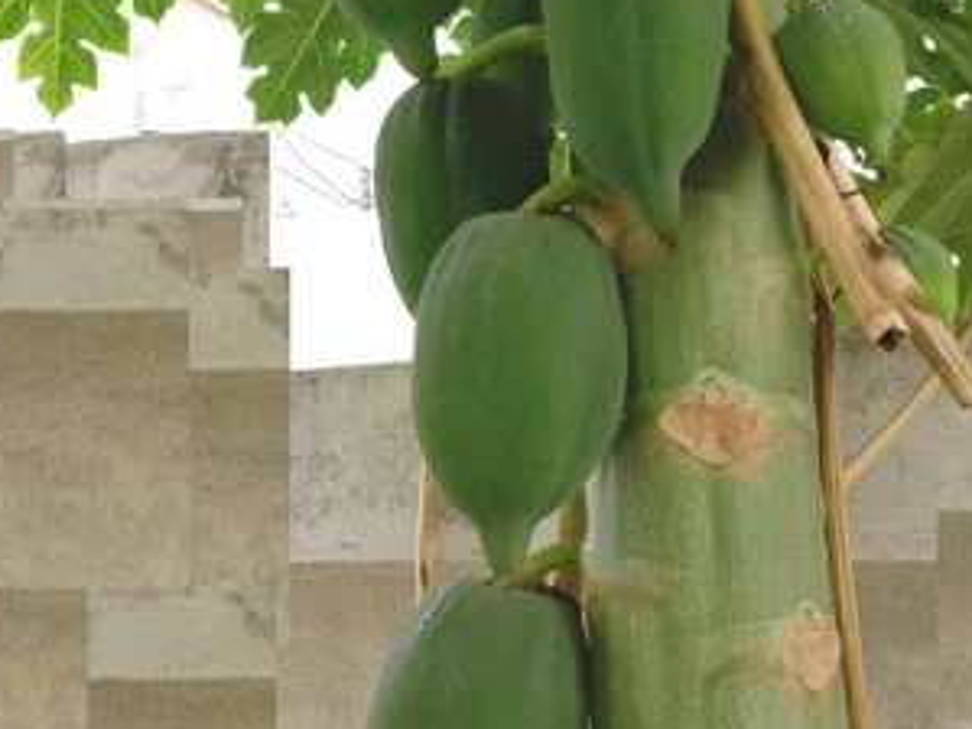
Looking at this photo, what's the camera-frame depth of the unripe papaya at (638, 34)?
Depth: 183.8 cm.
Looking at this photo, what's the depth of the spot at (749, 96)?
Depth: 192.7 cm.
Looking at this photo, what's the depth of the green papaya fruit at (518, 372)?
Depth: 180.8 cm.
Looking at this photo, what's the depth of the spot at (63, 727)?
Depth: 232.4 cm.
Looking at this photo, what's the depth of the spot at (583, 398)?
Depth: 182.8 cm.
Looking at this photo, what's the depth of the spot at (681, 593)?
Depth: 187.5 cm.
